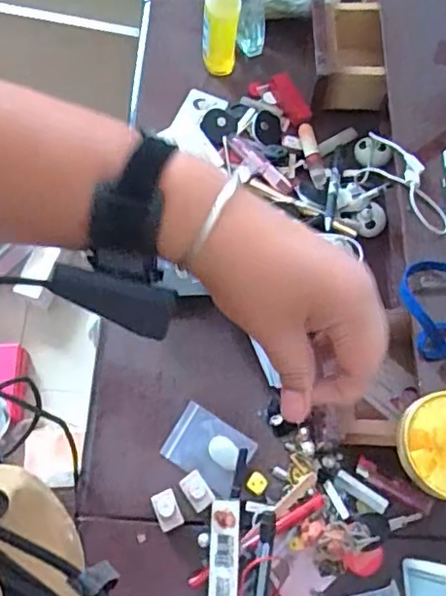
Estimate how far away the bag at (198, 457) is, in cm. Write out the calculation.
Opposite edges: (181, 413), (251, 459)
Physical size ~ 8.4 cm
Apparent size = sqrt((251 - 181)**2 + (459 - 413)**2) = 84 px
Focal length ~ 590 px
Depth = focal length * physical size / apparent size = 590 * 8.4 / 84 = 59.0 cm
